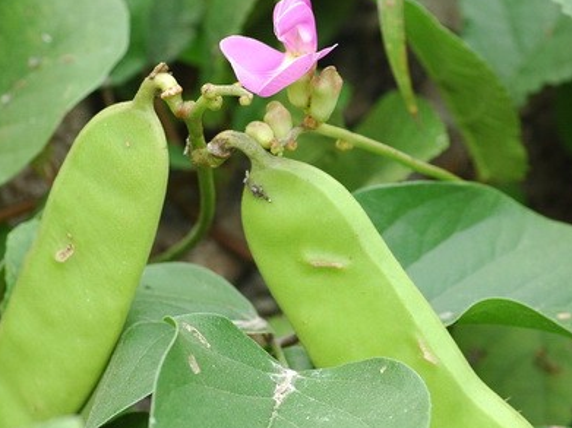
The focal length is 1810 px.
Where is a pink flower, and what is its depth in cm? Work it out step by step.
Location: (274, 62)
Edge pixels: (242, 83), (312, 13)
Size in pixels = sqrt((312 - 242)^2 + (83 - 13)^2) = 99 px
True size: about 2.3 cm
Depth = focal length * true size / size in pixels = 1810 * 2.3 / 99 = 42.1 cm
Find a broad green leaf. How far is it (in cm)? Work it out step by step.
Location: (271, 419)
Edge pixels: (154, 422), (426, 414)
Size in pixels = sqrt((426 - 154)^2 + (422 - 414)^2) = 272 px
True size: about 6.0 cm
Depth = focal length * true size / size in pixels = 1810 * 6.0 / 272 = 39.9 cm
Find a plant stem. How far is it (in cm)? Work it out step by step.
Location: (384, 151)
Edge pixels: (312, 127), (463, 180)
Size in pixels = sqrt((463 - 312)^2 + (180 - 127)^2) = 160 px
True size: about 4.2 cm
Depth = focal length * true size / size in pixels = 1810 * 4.2 / 160 = 47.5 cm
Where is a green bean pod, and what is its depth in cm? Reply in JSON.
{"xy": [413, 333], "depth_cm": 42.3}
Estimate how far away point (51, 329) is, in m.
0.44
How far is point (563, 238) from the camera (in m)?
0.50
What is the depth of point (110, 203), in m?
0.42
